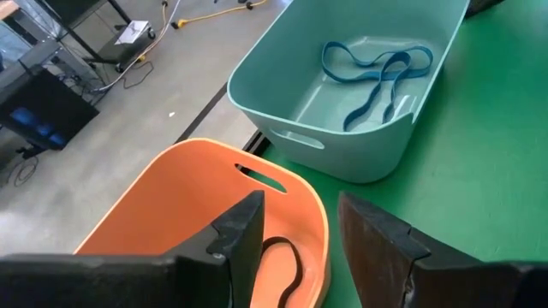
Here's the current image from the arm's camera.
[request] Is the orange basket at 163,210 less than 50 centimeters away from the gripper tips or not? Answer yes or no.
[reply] Yes.
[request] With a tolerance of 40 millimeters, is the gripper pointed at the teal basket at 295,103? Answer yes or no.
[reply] Yes.
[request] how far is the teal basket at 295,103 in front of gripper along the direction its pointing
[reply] 0.297 meters.
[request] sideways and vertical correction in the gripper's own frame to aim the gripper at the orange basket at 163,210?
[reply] Left by 0.127 meters; down by 0.093 meters.
